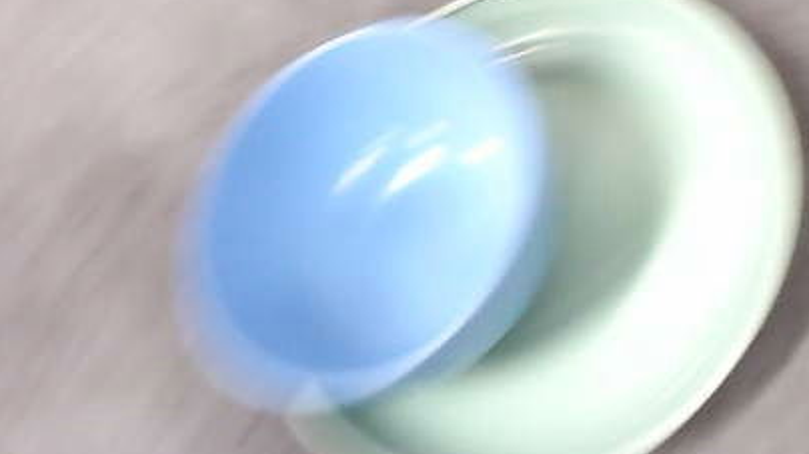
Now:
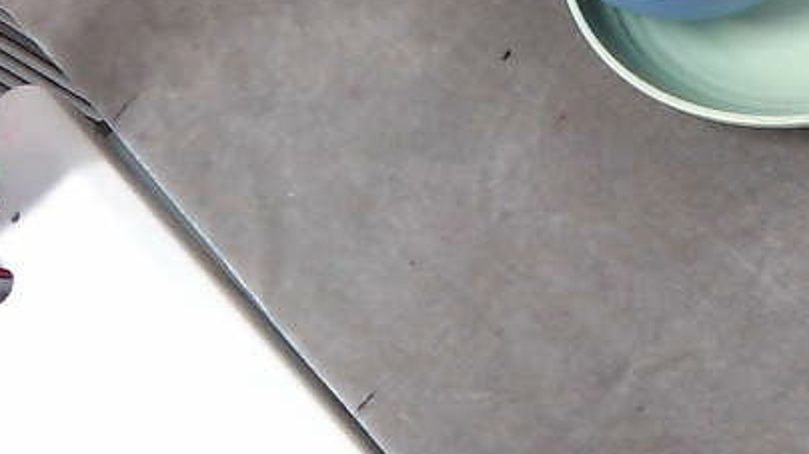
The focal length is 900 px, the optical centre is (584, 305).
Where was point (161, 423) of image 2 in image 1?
out of view
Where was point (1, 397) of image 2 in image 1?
out of view
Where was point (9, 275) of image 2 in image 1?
out of view
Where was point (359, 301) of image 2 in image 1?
out of view
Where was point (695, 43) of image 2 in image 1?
[431, 396]
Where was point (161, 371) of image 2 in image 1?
out of view
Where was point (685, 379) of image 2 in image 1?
out of view
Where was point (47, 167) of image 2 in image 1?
out of view
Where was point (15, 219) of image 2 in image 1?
out of view
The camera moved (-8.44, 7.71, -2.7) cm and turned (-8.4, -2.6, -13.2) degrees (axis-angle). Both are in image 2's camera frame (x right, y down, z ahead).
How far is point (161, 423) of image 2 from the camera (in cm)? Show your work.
In image 1: out of view, so can't triangulate
Depth ≈ 39.2 cm
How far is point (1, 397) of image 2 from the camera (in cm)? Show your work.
In image 1: out of view, so can't triangulate
Depth ≈ 43.0 cm
